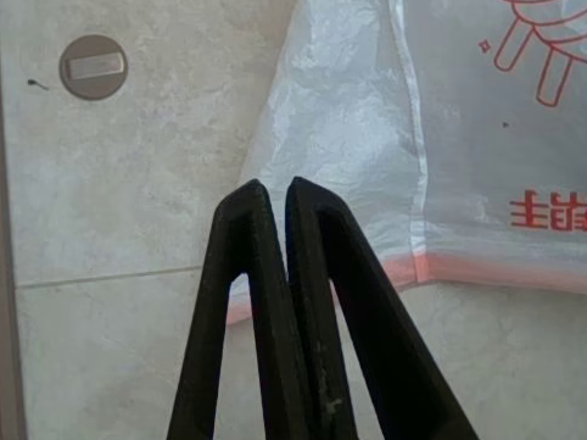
**Question:** If the image were mistakenly rotated 180 degrees, which side of centre would the round metal disc land on, right or left?
**Answer:** right

**Question:** If you push the round metal disc toward the centre of the photo, on which side of it are you, left or right?
**Answer:** left

**Question:** For a narrow frame that holds only half the photo, left or right, which half should go in so the trash bag at [470, 101] is excluded?
**Answer:** left

**Question:** Turn this picture through a half turn: is the trash bag at [470, 101] then on the right or left of it?
**Answer:** left

